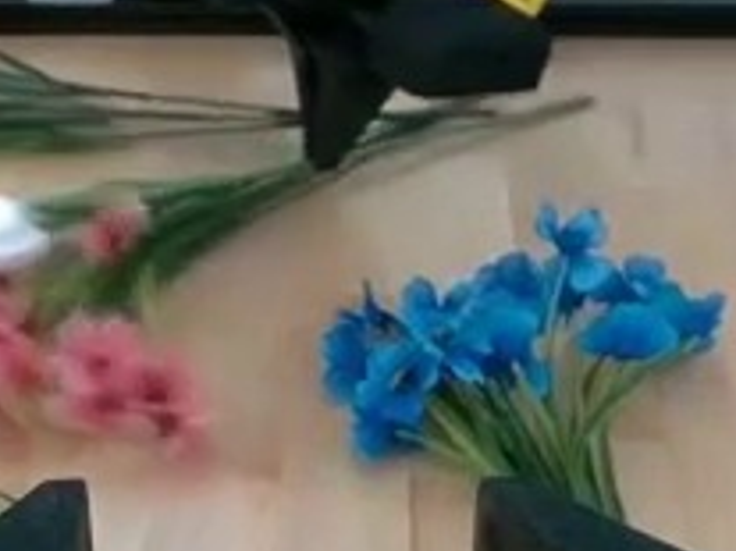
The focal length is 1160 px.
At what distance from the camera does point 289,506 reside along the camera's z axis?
422 millimetres

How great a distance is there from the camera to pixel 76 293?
479 mm

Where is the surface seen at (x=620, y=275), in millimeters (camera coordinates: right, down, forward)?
(96, 1, 473)

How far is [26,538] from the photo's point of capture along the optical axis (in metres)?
0.087

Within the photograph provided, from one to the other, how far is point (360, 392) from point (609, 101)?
26.3 cm

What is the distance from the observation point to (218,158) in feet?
1.898

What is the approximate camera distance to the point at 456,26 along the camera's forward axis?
0.427 metres

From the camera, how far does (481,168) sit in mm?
577

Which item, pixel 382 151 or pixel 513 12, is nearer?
pixel 513 12

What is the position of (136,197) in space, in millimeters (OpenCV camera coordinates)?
(-110, -37, 539)

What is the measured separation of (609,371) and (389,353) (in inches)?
3.31

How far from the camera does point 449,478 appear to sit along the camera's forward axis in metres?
0.435

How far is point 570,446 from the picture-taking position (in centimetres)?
42.2

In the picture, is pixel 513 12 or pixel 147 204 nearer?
pixel 513 12

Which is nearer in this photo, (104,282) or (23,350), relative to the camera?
(23,350)

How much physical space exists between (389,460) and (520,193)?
6.88 inches

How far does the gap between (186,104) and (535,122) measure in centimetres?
17.9

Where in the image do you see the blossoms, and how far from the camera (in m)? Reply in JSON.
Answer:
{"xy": [40, 346], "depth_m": 0.454}
